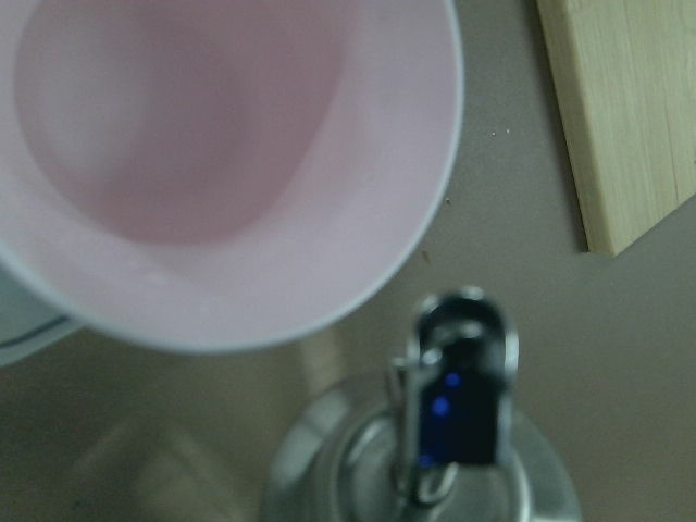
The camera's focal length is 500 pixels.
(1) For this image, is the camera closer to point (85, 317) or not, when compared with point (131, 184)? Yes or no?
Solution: Yes
